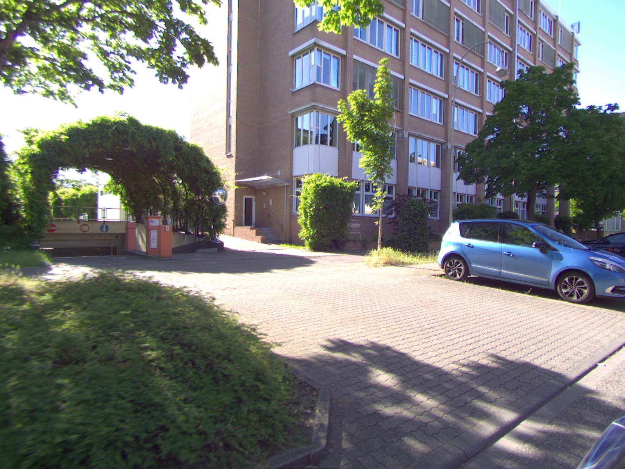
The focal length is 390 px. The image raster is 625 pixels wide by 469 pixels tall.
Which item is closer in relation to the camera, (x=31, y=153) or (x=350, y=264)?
(x=350, y=264)

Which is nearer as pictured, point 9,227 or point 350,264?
point 350,264

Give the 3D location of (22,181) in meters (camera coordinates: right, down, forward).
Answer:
(-9.76, -1.70, 13.03)

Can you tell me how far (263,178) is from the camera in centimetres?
2301

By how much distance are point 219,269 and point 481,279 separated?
683 cm

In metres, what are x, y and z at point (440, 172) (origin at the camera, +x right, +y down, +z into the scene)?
(9.82, -4.57, 29.59)

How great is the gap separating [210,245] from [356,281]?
11316 mm

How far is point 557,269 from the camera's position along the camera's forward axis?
8259mm

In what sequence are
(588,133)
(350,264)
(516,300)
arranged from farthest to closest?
(588,133) → (350,264) → (516,300)

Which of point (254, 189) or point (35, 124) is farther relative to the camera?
point (254, 189)

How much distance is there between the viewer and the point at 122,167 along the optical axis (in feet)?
80.1

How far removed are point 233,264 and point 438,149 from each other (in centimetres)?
2393

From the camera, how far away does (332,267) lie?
10.9 m

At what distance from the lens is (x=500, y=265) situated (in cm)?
922

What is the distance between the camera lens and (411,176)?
27.3 meters

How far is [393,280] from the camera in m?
8.80

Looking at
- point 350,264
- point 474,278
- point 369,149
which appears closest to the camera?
point 474,278

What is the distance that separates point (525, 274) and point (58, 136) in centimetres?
1526

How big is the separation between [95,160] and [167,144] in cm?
814

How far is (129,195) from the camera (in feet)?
89.1

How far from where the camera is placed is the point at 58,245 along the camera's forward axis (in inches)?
1126

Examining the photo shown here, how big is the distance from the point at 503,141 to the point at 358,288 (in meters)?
18.8

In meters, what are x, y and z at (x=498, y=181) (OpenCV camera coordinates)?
(10.66, -2.89, 22.14)
